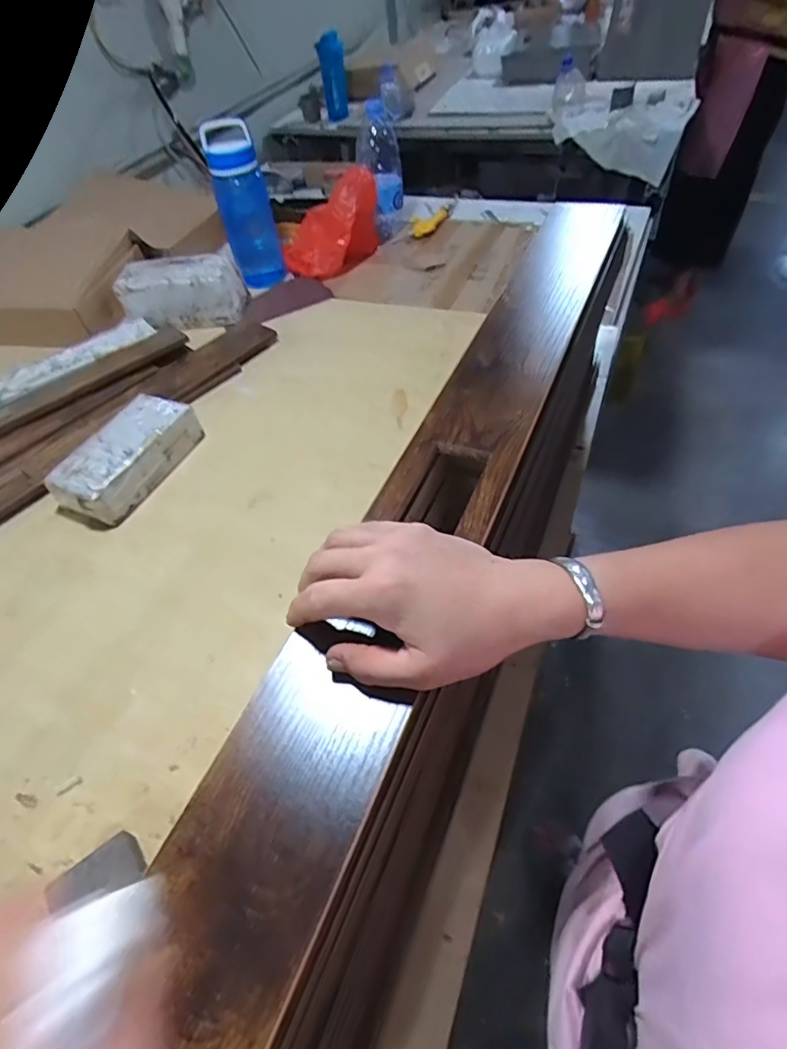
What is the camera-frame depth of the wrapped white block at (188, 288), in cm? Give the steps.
Opposite edges: (120, 304), (244, 283)
Physical size parallel to the image plane ≈ 24.4 cm
Apparent size = √((244 − 120)² + (304 − 283)²) = 126 px
Focal length ≈ 540 px
Depth = focal length × physical size ÷ apparent size = 540 × 24.4 ÷ 126 = 104.6 cm
